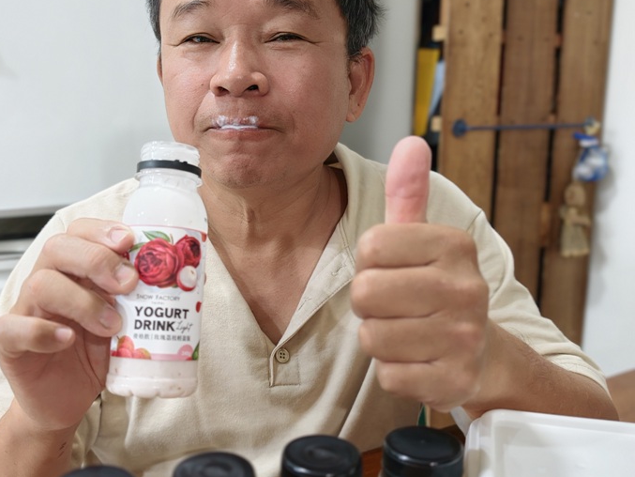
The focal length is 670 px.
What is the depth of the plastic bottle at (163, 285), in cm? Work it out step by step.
Endpoints: (170, 142), (149, 397)
Real size ≈ 16.3 cm
Size in the image = sqrt((170 - 149)^2 + (397 - 142)^2) = 256 px
Depth = focal length * real size / size in the image = 670 * 16.3 / 256 = 42.7 cm
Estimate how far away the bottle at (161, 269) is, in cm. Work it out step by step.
Endpoints: (169, 141), (150, 398)
Real size ≈ 16.4 cm
Size in the image = sqrt((169 - 150)^2 + (398 - 141)^2) = 258 px
Depth = focal length * real size / size in the image = 670 * 16.4 / 258 = 42.6 cm
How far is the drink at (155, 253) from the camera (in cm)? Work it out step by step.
Endpoints: (170, 142), (150, 397)
Real size ≈ 16.3 cm
Size in the image = sqrt((170 - 150)^2 + (397 - 142)^2) = 256 px
Depth = focal length * real size / size in the image = 670 * 16.3 / 256 = 42.7 cm
